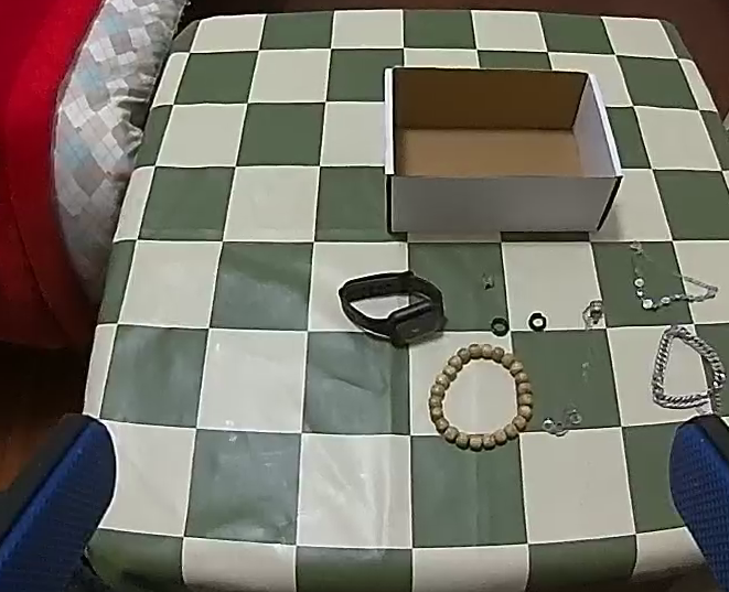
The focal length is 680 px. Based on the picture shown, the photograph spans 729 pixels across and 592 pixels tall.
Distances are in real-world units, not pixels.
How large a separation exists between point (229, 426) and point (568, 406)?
0.779ft

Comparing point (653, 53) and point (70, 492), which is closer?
point (70, 492)

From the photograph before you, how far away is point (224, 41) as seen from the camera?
66.7 cm

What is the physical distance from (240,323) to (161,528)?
164 mm

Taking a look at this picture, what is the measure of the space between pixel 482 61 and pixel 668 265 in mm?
278

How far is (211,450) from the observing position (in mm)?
454

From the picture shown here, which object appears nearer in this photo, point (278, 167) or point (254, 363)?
point (254, 363)

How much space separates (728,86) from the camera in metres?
1.24

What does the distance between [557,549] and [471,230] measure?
0.843ft

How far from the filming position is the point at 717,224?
53.4 centimetres

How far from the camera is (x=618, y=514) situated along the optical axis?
1.381ft

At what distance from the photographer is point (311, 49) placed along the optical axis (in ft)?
2.15

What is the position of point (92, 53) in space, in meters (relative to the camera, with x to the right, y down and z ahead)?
(-0.286, -0.245, 0.632)

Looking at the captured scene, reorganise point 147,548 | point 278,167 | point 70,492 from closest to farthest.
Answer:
point 70,492
point 147,548
point 278,167

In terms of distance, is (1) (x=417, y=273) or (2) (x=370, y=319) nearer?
(2) (x=370, y=319)

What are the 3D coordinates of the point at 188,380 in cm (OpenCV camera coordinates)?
(-12.8, 6.3, 47.9)

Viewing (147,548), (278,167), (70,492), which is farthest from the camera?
(278,167)

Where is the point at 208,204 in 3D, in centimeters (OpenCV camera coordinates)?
(-13.1, -7.6, 55.8)

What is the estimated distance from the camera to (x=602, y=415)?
0.46 meters

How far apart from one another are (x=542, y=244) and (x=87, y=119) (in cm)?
43.5

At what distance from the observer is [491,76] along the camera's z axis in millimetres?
544

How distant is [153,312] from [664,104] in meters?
0.51

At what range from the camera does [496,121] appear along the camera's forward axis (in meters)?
0.59
